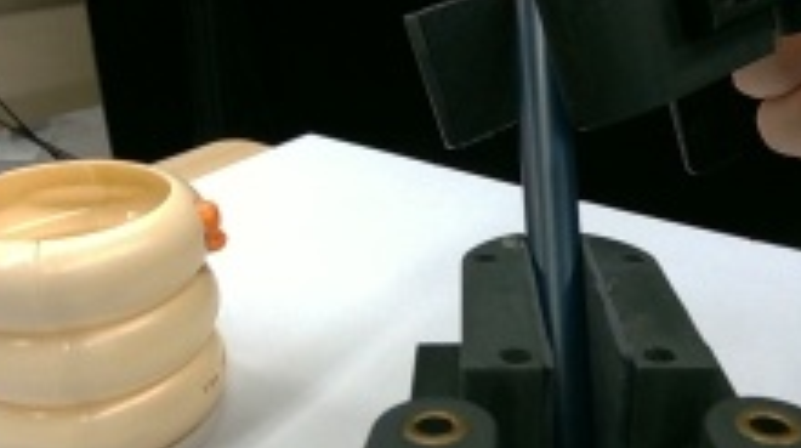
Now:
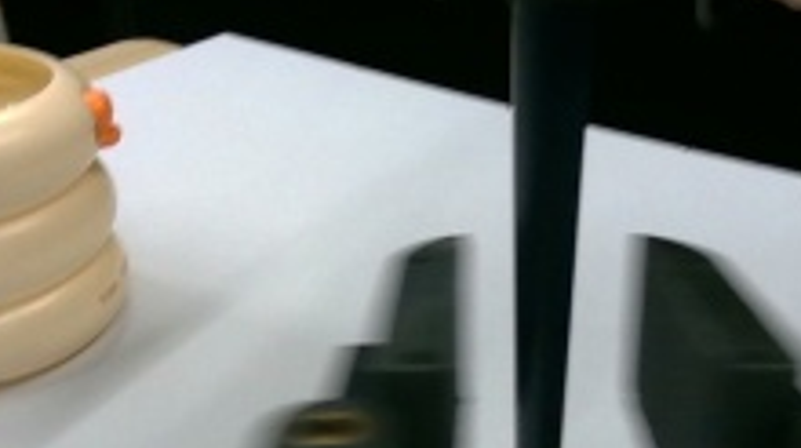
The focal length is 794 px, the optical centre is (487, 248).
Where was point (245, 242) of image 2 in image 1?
[330, 333]
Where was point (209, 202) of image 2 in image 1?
[297, 295]
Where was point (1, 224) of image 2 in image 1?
[123, 322]
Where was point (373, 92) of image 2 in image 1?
[447, 187]
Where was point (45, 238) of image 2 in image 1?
[159, 335]
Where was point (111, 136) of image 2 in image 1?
[217, 242]
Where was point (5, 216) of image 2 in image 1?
[127, 316]
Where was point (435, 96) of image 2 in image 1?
[506, 190]
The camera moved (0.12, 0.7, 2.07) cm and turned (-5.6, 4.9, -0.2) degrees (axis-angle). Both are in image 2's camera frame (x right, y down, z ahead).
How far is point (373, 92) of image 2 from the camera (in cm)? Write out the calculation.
Same point in image 1: (447, 187)
Lens distortion: small
Without the rotation = (447, 187) rotated by (5.6, -4.9, 0.2) degrees = (378, 107)
Parallax in y = 107 − 92 = 15 px
Pixels from centre = 107 − 248 = -141 px
Depth = (focal length × move down − pixels from centre × move ahead) ÷ parallax = (794 × 0.7 − (-141) × 2.07) ÷ 15 = (555.8 − (-291.87)) ÷ 15 = 847.67 ÷ 15 = 56.5 cm
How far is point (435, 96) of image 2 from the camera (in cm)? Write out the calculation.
Same point in image 1: (506, 190)
Lens distortion: small
Without the rotation = (506, 190) rotated by (5.6, -4.9, 0.2) degrees = (438, 111)
Parallax in y = 111 − 96 = 15 px
Pixels from centre = 111 − 248 = -137 px
Depth = (focal length × move down − pixels from centre × move ahead) ÷ parallax = (794 × 0.7 − (-137) × 2.07) ÷ 15 = (555.8 − (-283.59)) ÷ 15 = 839.39 ÷ 15 = 56.0 cm
